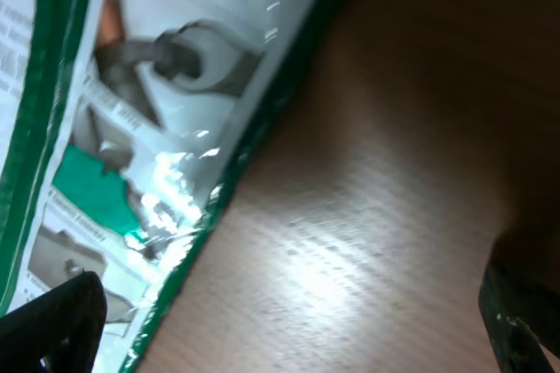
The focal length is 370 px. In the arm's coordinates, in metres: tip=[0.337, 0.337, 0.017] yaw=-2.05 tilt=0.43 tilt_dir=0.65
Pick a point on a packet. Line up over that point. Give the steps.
Packet: at (123, 62)
Spot straight below the gripper: (313, 259)
Gap right in the image ≈ -0.061 m
Gap up in the image ≈ 0.059 m
Image right, in the arm's axes = (cos(yaw), sin(yaw)) = (cos(-2.05), sin(-2.05)) = (-0.461, -0.887)
Image up, in the arm's axes = (-sin(yaw), cos(yaw)) = (0.887, -0.461)
Move = gap right × image right + gap up × image up = -0.061 × (-0.461, -0.887) + 0.059 × (0.887, -0.461) = (0.080, 0.027) m
Target = tip + move = (0.337, 0.337) + (0.080, 0.027) = (0.417, 0.364) m
Length of the move = √(0.080² + 0.027²) = 0.084 m
Lined up before the move (within 0.02 m)? 0.084 ≥ 0.02, so no
